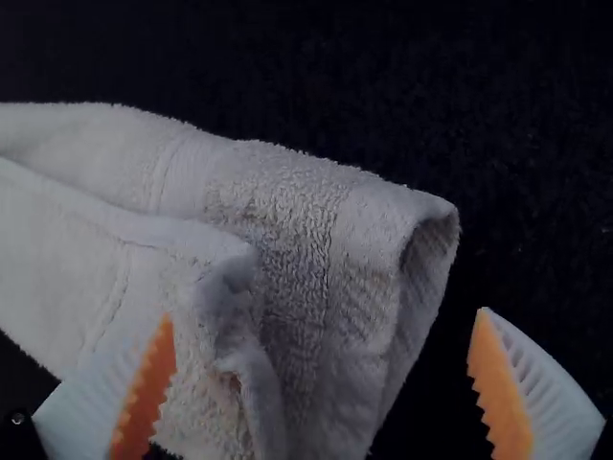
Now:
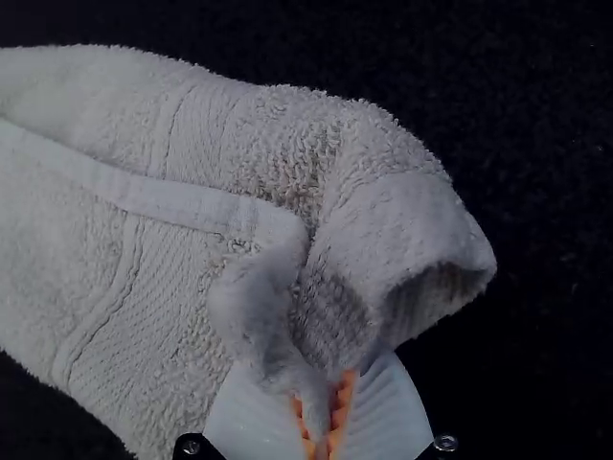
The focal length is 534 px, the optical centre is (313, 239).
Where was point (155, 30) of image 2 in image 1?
[154, 92]
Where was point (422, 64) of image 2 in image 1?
[367, 115]
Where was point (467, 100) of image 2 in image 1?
[401, 140]
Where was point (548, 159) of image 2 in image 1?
[463, 180]
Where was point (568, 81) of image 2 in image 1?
[481, 118]
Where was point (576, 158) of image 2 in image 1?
[486, 177]
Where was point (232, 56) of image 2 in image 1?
[219, 114]
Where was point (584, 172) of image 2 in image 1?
[493, 187]
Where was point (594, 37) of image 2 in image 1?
[505, 79]
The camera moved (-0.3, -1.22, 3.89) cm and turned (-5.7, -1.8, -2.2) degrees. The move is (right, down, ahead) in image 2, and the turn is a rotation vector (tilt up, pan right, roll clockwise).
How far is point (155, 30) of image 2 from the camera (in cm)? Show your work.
Same point in image 1: (154, 92)
Lens distortion: too large to triangulate
Estimated depth ≈ 16.6 cm
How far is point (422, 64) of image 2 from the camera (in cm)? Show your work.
Same point in image 1: (367, 115)
Lens distortion: too large to triangulate
Estimated depth ≈ 12.3 cm
